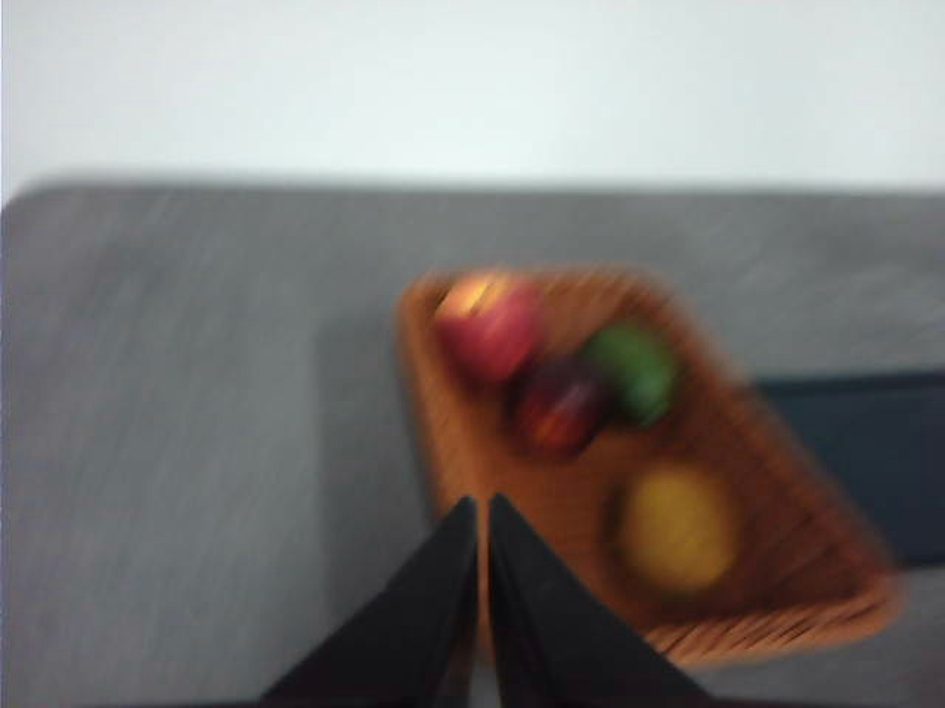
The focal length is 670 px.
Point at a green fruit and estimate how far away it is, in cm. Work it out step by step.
Pixel: (638, 362)
Edge pixels: (608, 328), (666, 410)
Span in the image = √((666 - 608)² + (410 - 328)²) = 100 px
Real span ≈ 6.7 cm
Depth = focal length · real span / span in the image = 670 · 6.7 / 100 = 44.9 cm
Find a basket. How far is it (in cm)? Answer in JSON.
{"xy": [808, 583], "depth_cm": 33.1}
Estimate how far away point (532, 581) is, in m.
0.09
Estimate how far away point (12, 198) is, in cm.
63.5
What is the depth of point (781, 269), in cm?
66.5
